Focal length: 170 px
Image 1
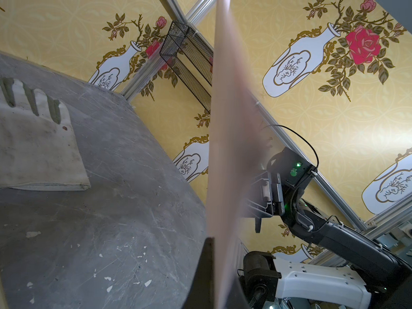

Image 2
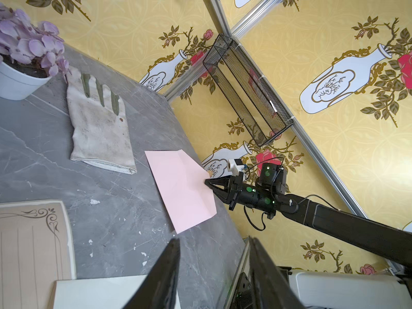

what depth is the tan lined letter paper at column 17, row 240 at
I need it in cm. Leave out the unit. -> 19.9
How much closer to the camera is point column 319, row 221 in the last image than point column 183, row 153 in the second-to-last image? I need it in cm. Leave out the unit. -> 41.8
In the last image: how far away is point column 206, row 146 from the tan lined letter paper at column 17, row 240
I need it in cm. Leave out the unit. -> 67.5
